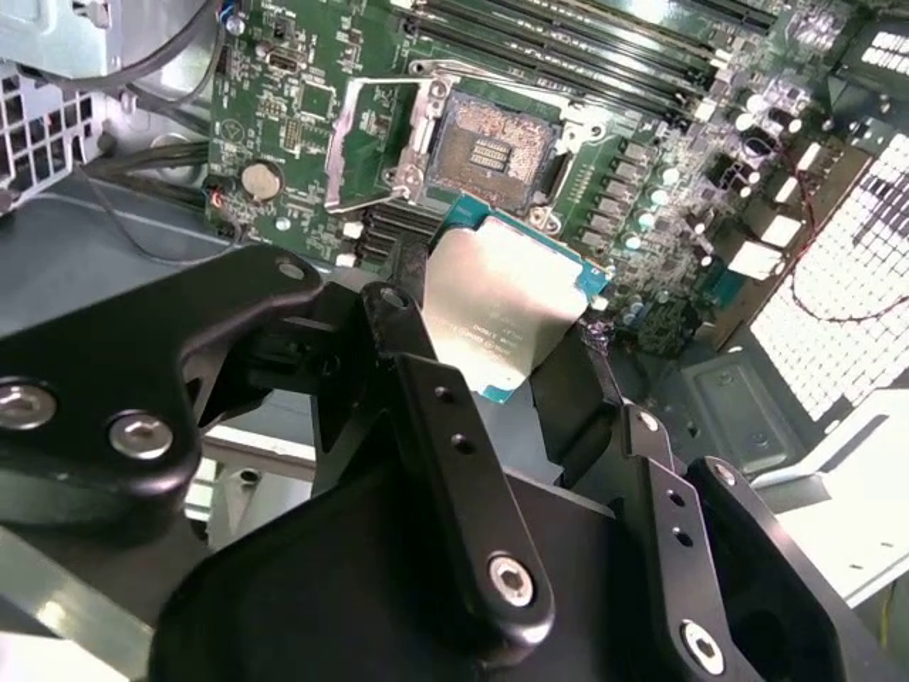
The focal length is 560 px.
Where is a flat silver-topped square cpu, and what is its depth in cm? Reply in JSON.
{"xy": [497, 291], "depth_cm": 14.3}
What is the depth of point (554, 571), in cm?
7.6
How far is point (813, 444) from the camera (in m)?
0.244
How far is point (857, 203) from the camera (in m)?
0.258
